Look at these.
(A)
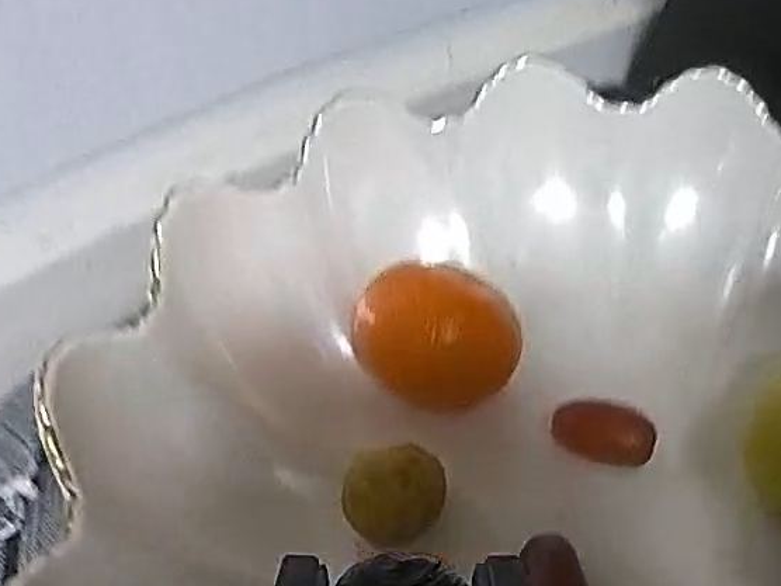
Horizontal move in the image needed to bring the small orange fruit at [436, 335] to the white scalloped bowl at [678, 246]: right.
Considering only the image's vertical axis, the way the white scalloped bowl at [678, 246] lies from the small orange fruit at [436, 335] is up.
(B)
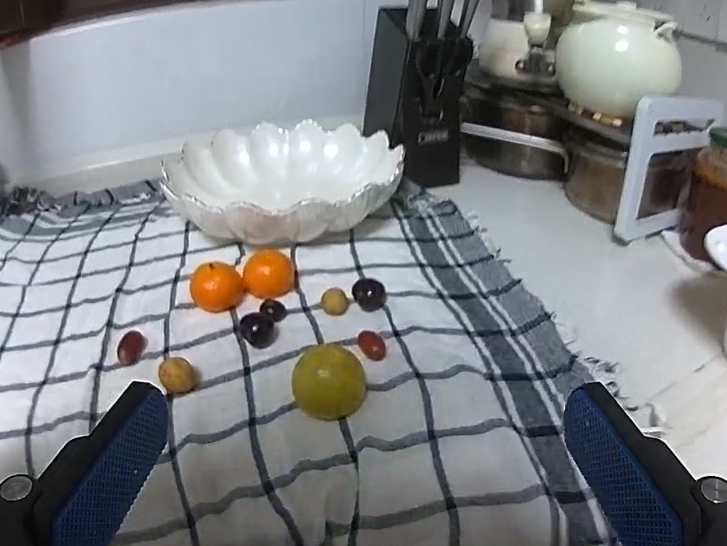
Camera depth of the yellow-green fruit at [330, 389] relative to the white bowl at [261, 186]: closer.
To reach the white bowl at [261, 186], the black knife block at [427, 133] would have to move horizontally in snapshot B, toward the left.
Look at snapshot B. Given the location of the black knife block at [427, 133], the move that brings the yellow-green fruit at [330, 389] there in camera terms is 10.1cm to the right, 23.1cm up and 32.1cm forward.
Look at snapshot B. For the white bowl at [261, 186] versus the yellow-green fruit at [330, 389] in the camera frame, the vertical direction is up.
